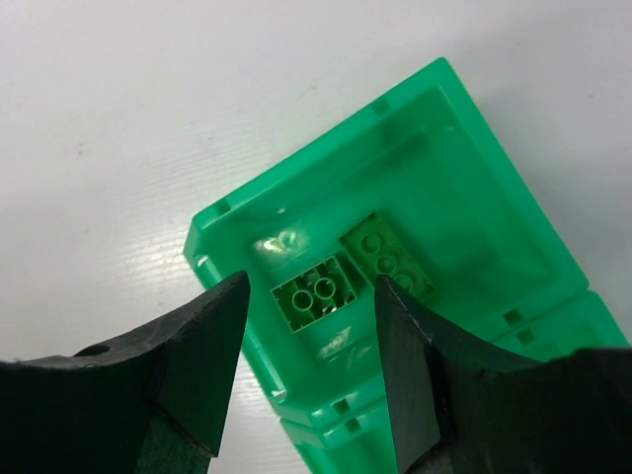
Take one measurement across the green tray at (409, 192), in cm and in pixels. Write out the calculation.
Actual span ≈ 16.9 cm
Opposite edges: (258, 377), (534, 200)
Apparent span = √((534 - 258)² + (377 - 200)²) = 328 px
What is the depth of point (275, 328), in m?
0.24
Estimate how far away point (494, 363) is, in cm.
6.5
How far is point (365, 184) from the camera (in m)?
0.25
